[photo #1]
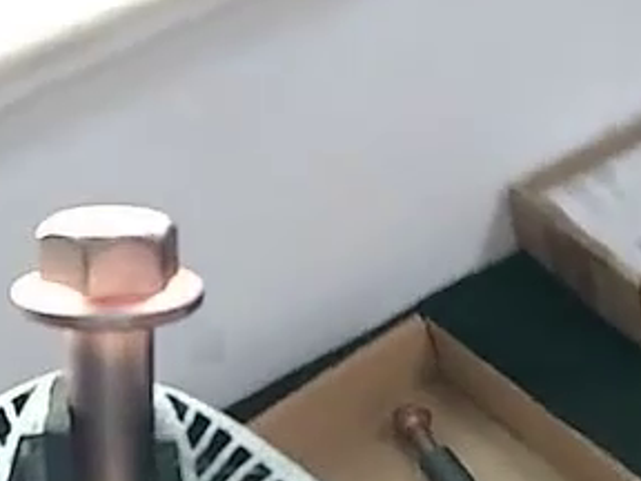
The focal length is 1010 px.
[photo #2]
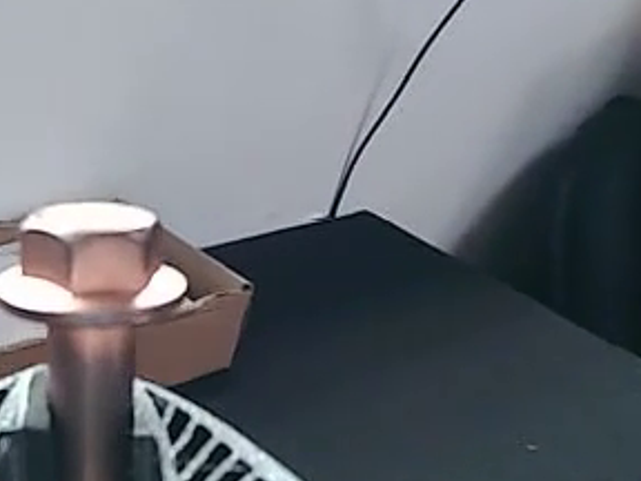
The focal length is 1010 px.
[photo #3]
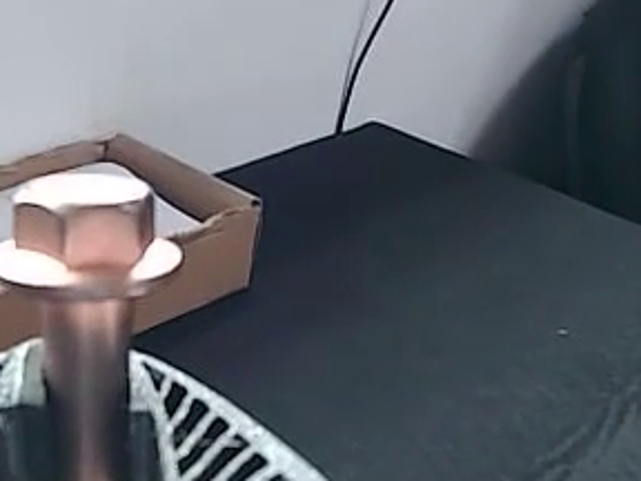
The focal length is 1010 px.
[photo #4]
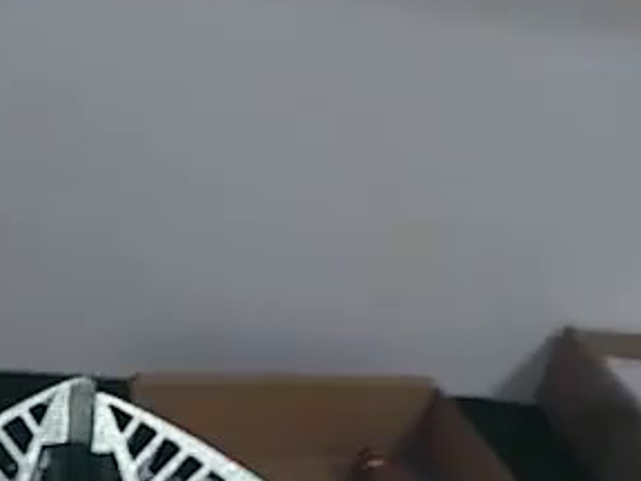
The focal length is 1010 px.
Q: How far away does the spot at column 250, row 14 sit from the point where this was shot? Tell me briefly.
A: That's 45.4 cm.
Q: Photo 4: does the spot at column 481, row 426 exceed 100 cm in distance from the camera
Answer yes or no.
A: no
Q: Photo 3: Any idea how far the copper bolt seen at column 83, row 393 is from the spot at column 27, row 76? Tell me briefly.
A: roughly 43.3 cm
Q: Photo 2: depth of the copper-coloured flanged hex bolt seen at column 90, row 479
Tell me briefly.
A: Roughly 12.0 cm.
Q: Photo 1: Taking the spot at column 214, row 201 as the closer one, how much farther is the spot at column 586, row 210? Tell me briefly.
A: Just about 10.4 cm.
